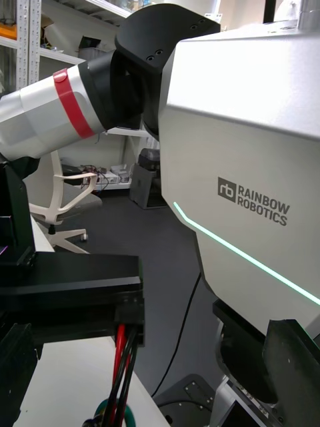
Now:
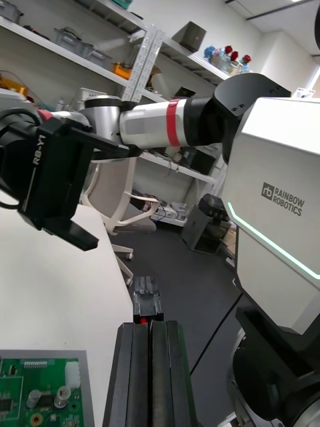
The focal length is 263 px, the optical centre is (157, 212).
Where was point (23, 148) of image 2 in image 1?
out of view
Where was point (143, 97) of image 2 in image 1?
[41, 57]
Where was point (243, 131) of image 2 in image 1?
[169, 101]
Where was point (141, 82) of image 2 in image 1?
[33, 39]
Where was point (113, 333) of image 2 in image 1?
[84, 367]
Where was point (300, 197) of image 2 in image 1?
[281, 200]
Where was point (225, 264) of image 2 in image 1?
hidden
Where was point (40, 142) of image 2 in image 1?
out of view
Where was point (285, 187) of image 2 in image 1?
[253, 185]
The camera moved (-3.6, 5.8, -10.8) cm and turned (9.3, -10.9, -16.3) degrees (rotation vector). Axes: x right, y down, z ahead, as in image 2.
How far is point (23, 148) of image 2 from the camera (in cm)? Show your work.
Match in image 1: out of view, so can't triangulate
Estimated depth: about 25.2 cm
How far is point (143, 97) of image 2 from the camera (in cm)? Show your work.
Match in image 1: (41, 57)
Lens distortion: small
With the camera's turn undone = (41, 57) rotated by (-9.3, 10.9, 16.3) degrees = (139, 99)
Disparity in x = 139 - 143 = -4 px, too small to triangulate
Estimated depth: about 298.6 cm
